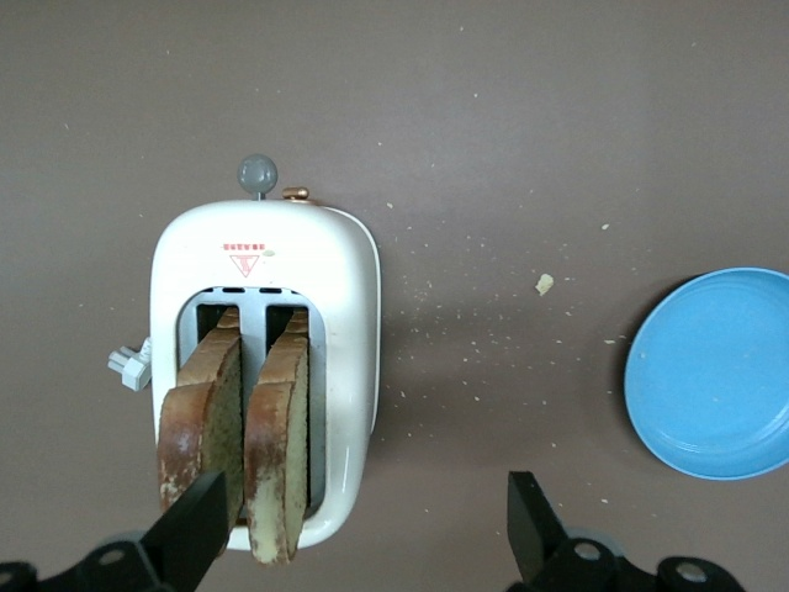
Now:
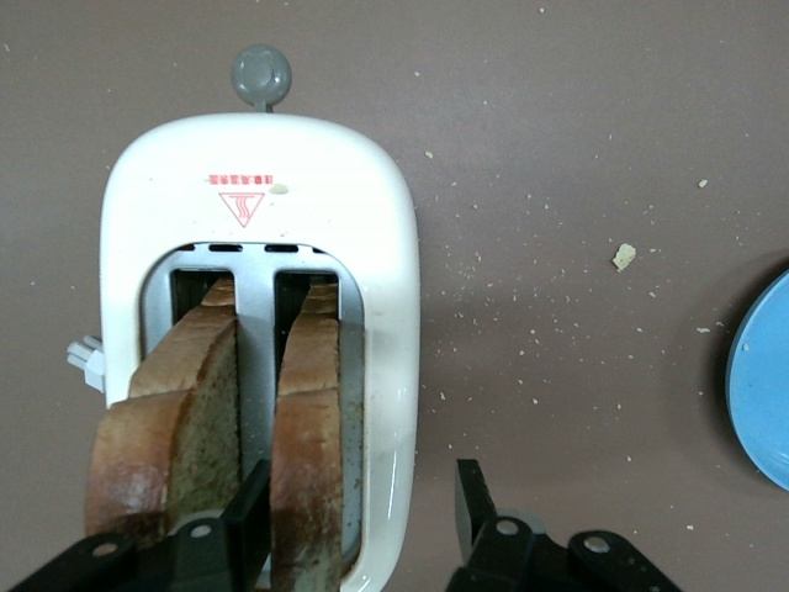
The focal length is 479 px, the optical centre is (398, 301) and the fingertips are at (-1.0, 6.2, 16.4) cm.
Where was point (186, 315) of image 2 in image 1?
[207, 334]
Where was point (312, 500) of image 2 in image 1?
[267, 443]
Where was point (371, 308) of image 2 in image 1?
[329, 330]
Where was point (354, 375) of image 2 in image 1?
[319, 375]
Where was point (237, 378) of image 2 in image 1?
[241, 376]
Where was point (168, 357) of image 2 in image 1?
[198, 362]
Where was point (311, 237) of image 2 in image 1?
[290, 283]
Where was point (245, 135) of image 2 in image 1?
[247, 217]
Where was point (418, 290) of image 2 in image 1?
[364, 316]
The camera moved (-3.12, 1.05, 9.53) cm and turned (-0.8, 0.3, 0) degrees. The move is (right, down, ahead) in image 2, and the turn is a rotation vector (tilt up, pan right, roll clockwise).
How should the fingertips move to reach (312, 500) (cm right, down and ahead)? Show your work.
Match in image 1: (267, 443)
Lens distortion: small
Without the rotation = (267, 443) rotated by (0.8, -0.3, 0) degrees = (265, 436)
Parallax in y = 436 - 500 = -64 px
Pixels from centre = 436 - 301 = 135 px
Depth = (focal length * move down - pixels from centre * move ahead) / parallax = (479 * 1.05 - 135 * 9.53) / (-64) = (502.95 - 1286.55) / (-64) = -783.6 / (-64) = 12.2 cm
Right of the camera = (x - centre x) * depth / focal length = (312 - 398) * 12.2 / 479 = -2.2 cm
Down from the camera = (y - centre y) * depth / focal length = (500 - 301) * 12.2 / 479 = 5.1 cm
From the fingertips = (right, down, depth) - fingertips = (-2.2, 5.1, 12.2) - (-1.0, 6.2, 16.4) = (-1.2, -1.1, -4.2) cm
If I closed now, would that point be between the fingertips? maybe
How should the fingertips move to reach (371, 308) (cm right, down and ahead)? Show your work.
Match in image 1: (329, 330)
Lens distortion: small
Without the rotation = (329, 330) rotated by (0.8, -0.3, 0) degrees = (326, 323)
Parallax in x = 326 - 371 = -45 px
Pixels from centre = 326 - 398 = -72 px
Depth = (focal length * move right - pixels from centre * move ahead) / parallax = (479 * (-3.12) - (-72) * 9.53) / (-45) = (-1494.48 - (-686.16)) / (-45) = -808.32 / (-45) = 18.0 cm
Right of the camera = (x - centre x) * depth / focal length = (371 - 398) * 18.0 / 479 = -1.0 cm
Down from the camera = (y - centre y) * depth / focal length = (308 - 301) * 18.0 / 479 = 0.3 cm
From the fingertips = (right, down, depth) - fingertips = (-1.0, 0.3, 18.0) - (-1.0, 6.2, 16.4) = (0.0, -5.9, 1.6) cm
If I closed now, would that point be between the fingertips? no
